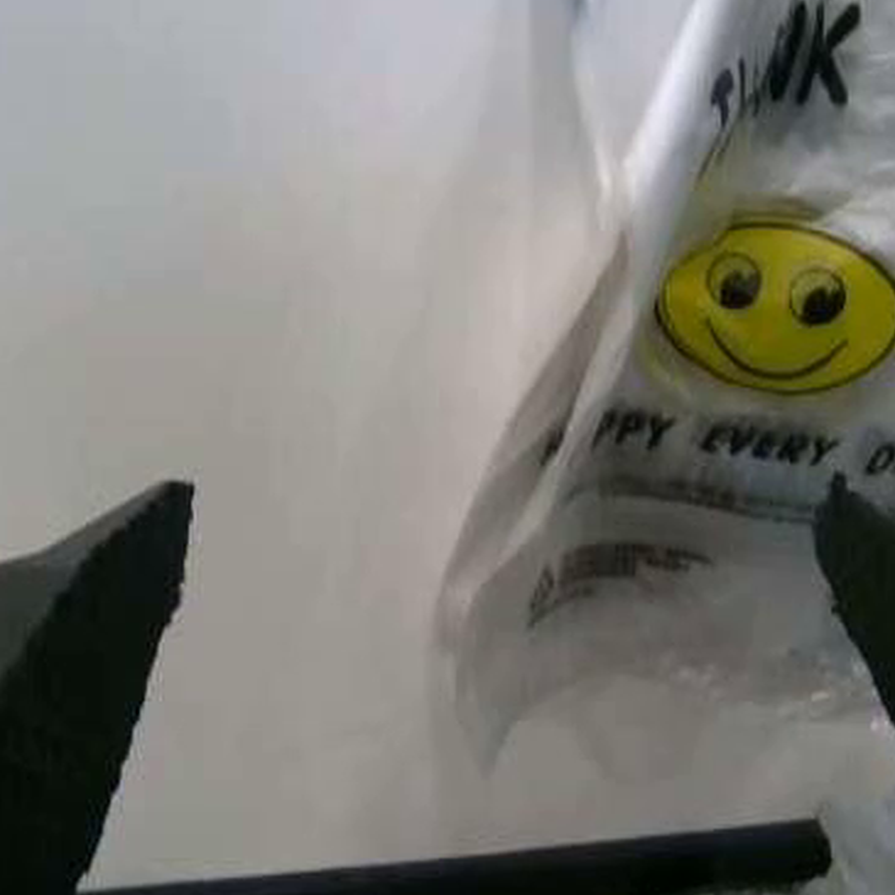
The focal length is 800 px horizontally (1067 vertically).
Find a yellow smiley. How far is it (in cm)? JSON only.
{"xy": [785, 310], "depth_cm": 36.7}
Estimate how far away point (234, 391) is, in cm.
38.2
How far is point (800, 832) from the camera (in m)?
0.601
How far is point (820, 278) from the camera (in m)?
0.361
